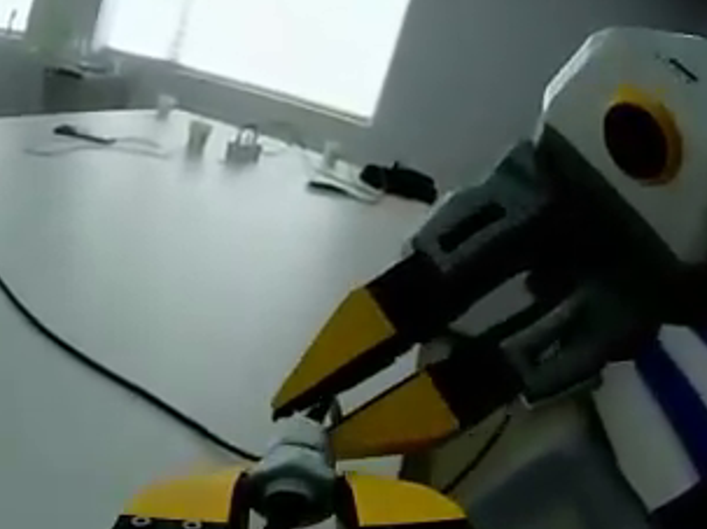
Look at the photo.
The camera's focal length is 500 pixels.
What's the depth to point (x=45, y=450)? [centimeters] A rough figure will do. Approximately 29 cm
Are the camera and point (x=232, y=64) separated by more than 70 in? Yep
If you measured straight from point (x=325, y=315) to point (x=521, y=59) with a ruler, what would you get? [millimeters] Approximately 1958 mm
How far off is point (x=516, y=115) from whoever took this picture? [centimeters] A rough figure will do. Approximately 218 cm
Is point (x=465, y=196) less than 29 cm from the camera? Yep
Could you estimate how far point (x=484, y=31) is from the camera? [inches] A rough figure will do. Approximately 83 in
